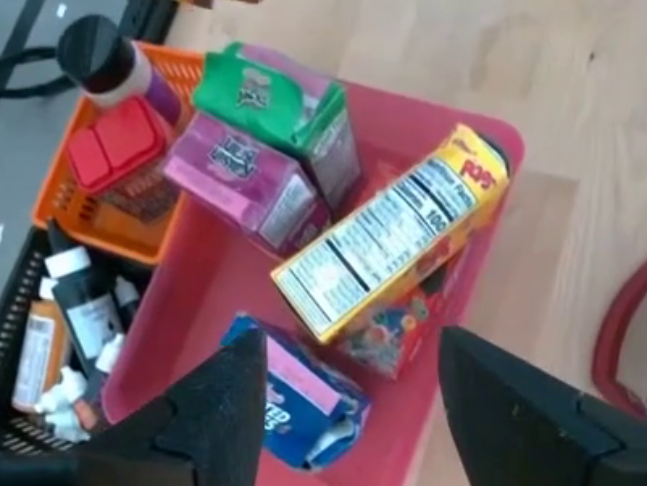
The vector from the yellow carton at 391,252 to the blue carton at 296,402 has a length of eighty-three millimetres.
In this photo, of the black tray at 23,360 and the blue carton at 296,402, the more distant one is the black tray.
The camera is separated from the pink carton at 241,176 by two hundred seventy millimetres.
